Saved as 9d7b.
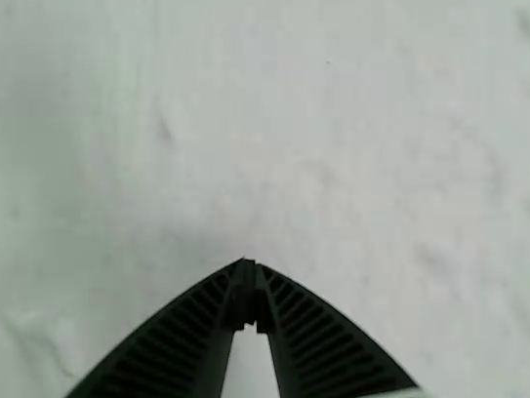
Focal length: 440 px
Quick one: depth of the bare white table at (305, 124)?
approximately 0.159 m
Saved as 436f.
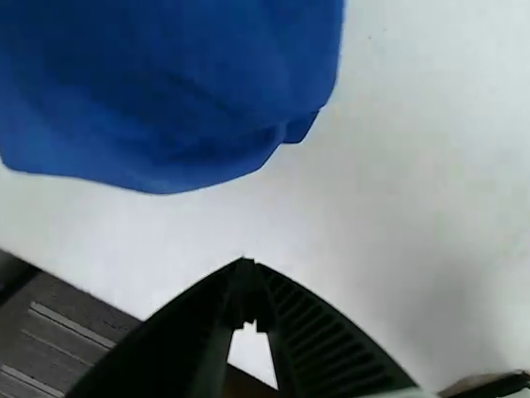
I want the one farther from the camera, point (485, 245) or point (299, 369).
point (485, 245)
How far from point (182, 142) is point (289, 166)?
approximately 0.059 m
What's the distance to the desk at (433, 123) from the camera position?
approximately 0.192 m
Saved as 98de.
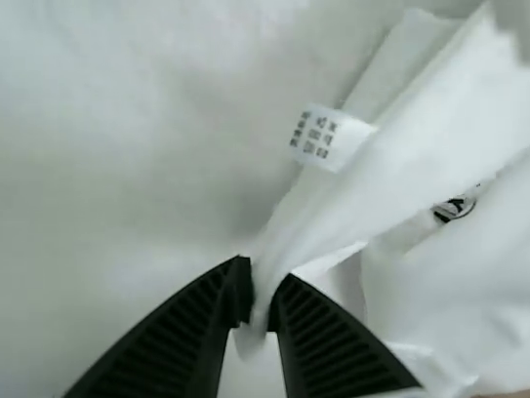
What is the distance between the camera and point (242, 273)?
approximately 0.129 m
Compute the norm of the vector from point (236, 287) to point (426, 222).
approximately 0.079 m
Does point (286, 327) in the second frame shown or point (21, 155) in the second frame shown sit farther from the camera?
point (21, 155) in the second frame shown
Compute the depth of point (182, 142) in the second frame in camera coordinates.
approximately 0.162 m
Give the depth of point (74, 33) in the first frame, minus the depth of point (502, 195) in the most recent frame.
0.027 m
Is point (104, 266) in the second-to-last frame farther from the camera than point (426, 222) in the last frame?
yes
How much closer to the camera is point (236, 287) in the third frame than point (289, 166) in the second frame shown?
0.081 m
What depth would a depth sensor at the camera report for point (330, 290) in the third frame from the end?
approximately 0.149 m
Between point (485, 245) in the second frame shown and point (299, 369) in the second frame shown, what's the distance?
approximately 0.157 m
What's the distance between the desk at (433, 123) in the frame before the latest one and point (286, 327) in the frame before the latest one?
approximately 0.130 m
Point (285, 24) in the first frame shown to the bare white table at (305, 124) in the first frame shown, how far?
approximately 0.039 m
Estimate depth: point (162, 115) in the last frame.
approximately 0.151 m
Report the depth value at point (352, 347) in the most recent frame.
approximately 0.093 m
